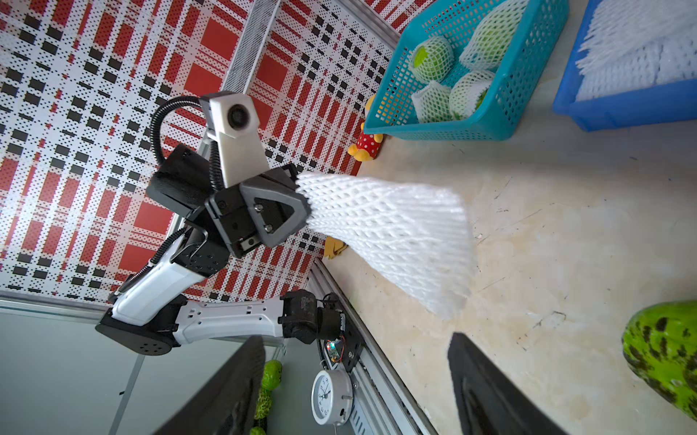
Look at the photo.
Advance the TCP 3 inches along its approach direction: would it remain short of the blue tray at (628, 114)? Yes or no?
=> Yes
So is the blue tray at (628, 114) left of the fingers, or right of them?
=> right
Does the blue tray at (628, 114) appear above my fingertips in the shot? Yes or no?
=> Yes
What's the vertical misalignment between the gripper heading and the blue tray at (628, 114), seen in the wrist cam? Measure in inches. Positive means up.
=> 2.5
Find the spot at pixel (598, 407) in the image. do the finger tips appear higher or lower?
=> Higher
